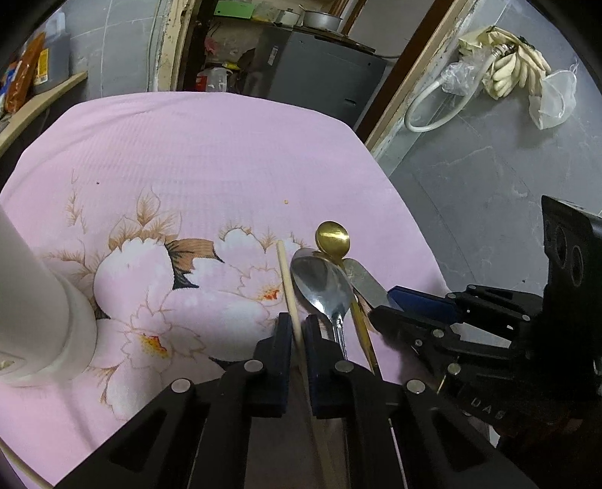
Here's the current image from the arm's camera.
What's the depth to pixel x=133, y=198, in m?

0.129 metres

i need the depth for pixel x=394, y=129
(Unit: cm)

69.9 centimetres

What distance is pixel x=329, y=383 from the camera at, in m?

0.072 metres

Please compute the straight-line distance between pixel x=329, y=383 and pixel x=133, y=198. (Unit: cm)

16.1 centimetres

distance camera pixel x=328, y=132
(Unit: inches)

11.7 inches

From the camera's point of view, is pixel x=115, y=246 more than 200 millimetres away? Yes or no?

No

